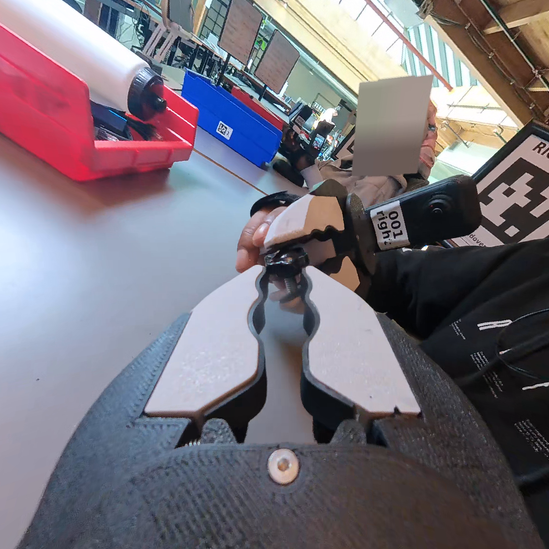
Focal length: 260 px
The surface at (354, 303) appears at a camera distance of 9.8 cm.
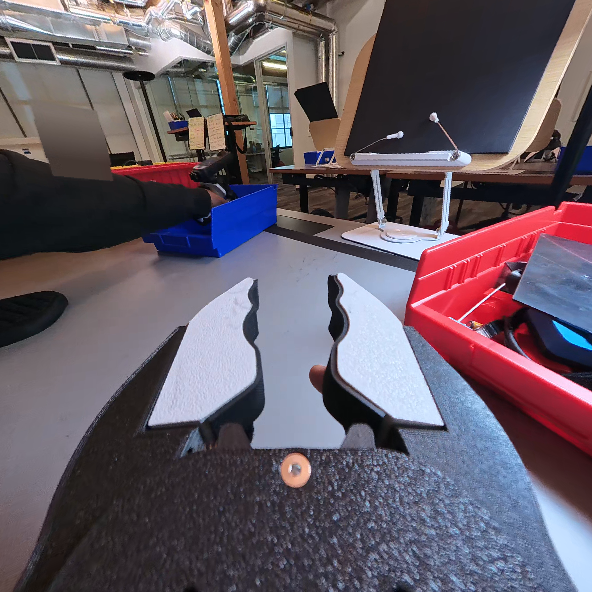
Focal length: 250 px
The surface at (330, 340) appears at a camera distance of 28.2 cm.
